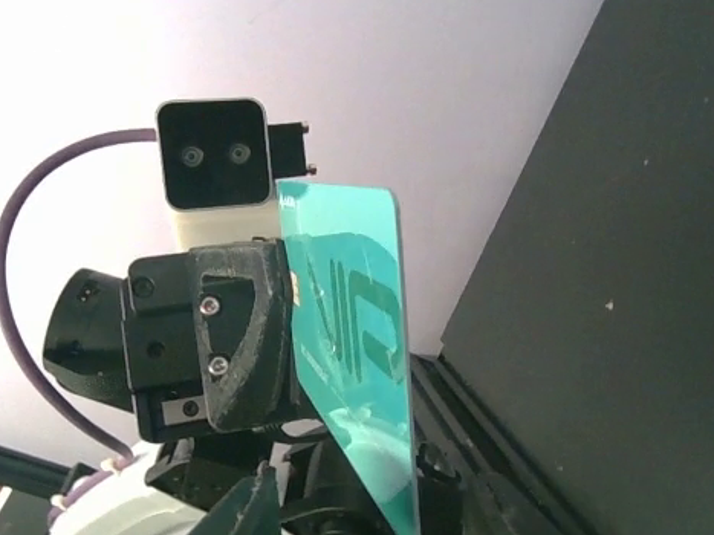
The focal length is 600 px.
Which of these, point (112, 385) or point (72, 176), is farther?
point (72, 176)

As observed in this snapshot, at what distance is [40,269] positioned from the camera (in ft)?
2.084

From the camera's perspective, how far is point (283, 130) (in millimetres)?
247

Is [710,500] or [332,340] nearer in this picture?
[332,340]

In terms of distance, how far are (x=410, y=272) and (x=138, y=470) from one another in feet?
1.330

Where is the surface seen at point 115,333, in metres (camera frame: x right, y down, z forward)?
(-0.114, 0.031, 0.280)

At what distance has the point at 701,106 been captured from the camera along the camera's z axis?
40.7 centimetres

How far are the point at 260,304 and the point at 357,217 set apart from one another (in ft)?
0.239

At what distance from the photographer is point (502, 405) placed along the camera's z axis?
48.8 cm

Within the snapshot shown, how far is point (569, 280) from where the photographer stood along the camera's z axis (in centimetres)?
47.0

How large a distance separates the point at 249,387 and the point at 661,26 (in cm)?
48.4

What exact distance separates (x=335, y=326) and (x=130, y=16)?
0.613m

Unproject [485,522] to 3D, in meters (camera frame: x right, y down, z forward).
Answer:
(0.016, 0.032, 0.073)

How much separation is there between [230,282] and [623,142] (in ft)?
1.284

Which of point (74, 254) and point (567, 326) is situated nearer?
point (567, 326)

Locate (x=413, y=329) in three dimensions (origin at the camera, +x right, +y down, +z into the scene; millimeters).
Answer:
(69, 76, 727)

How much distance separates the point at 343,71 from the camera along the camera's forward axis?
66.3 centimetres

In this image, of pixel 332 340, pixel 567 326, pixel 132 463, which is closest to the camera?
pixel 332 340

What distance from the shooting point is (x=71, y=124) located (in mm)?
627

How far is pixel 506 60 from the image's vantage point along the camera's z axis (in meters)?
0.684

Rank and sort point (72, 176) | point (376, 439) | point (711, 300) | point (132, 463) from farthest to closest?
point (72, 176), point (132, 463), point (711, 300), point (376, 439)

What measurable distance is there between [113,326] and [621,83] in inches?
18.05

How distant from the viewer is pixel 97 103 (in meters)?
0.628
